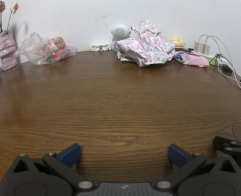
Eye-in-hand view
Between the point at (x=130, y=38) and the desk at (x=121, y=99), the one more in the foreground is the desk at (x=121, y=99).
Measured from the camera, the farther of the point at (x=90, y=147) and the point at (x=176, y=52) is the point at (x=176, y=52).
Of the point at (x=234, y=126) and the point at (x=55, y=90), the one sitting further away is the point at (x=55, y=90).
In this image, the depth of the point at (x=178, y=100) is roughly ten inches.
The scene depth at the point at (x=55, y=23) is twenty-three inches.
The real-world distance between the point at (x=90, y=147) and the desk at (x=121, y=99) is approximately five inches.
A straight line from the point at (x=234, y=126) to the point at (x=55, y=23) would be thirty-two inches long.
Taking depth into account, the point at (x=176, y=52) and the point at (x=55, y=90) are eighteen inches apart.
